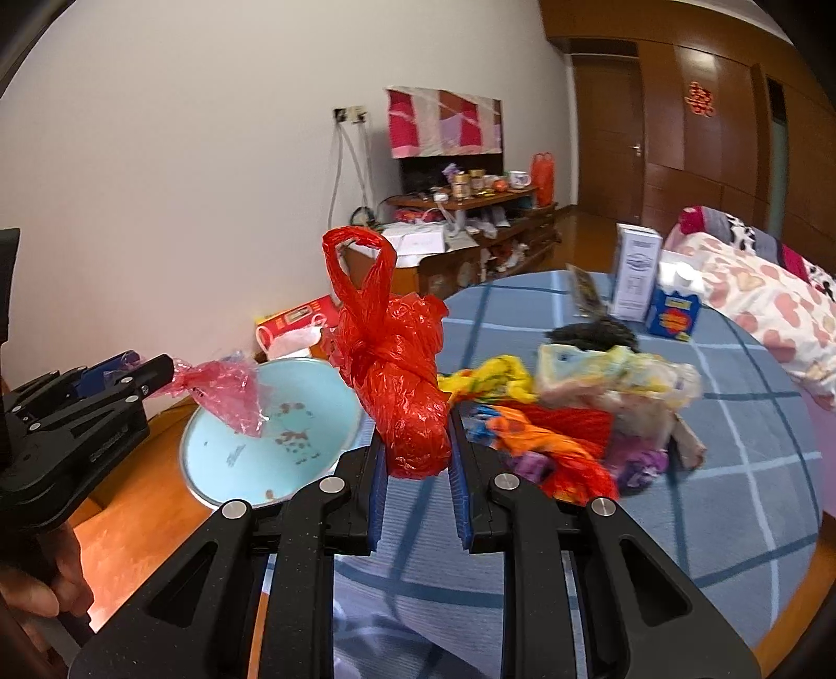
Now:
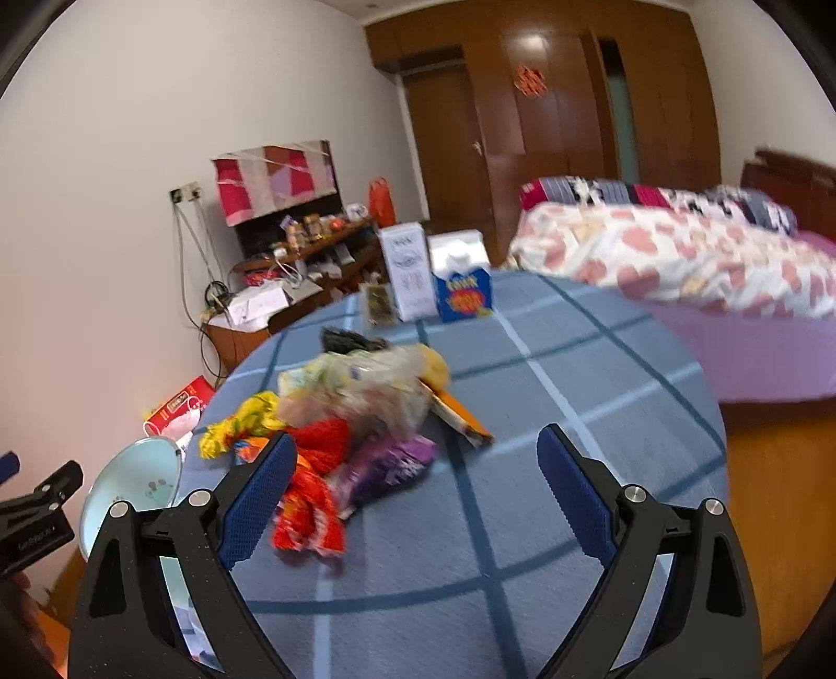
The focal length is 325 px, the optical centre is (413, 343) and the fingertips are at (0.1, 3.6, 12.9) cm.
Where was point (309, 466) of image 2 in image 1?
[591, 458]
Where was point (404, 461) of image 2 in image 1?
[648, 468]
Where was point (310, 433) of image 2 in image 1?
[573, 418]
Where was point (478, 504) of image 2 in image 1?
[684, 520]
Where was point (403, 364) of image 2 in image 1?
[692, 382]
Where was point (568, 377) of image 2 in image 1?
[746, 426]
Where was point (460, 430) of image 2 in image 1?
[689, 451]
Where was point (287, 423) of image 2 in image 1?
[543, 400]
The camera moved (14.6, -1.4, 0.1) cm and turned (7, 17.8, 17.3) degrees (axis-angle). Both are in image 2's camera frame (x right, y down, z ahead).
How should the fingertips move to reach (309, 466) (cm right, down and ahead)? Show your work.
Match in image 1: (591, 458)
Lens distortion: too large to triangulate
Depth by eye ~ 19.9 cm
Right of the camera ~ -7.0 cm
Down from the camera ~ 8.3 cm
Offset = (right, down, depth) - fingertips = (-7.0, 8.3, 19.9) - (0.1, 3.6, 12.9) = (-7.1, 4.7, 7.0) cm
Is that point where the fingertips would close? no
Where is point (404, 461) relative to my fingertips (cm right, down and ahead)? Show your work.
Match in image 1: (648, 468)
Lens distortion: too large to triangulate
Depth by eye ~ 22.3 cm
Right of the camera ~ -0.7 cm
Down from the camera ~ 8.6 cm
Offset = (right, down, depth) - fingertips = (-0.7, 8.6, 22.3) - (0.1, 3.6, 12.9) = (-0.8, 5.0, 9.4) cm
Is that point where the fingertips would close? no
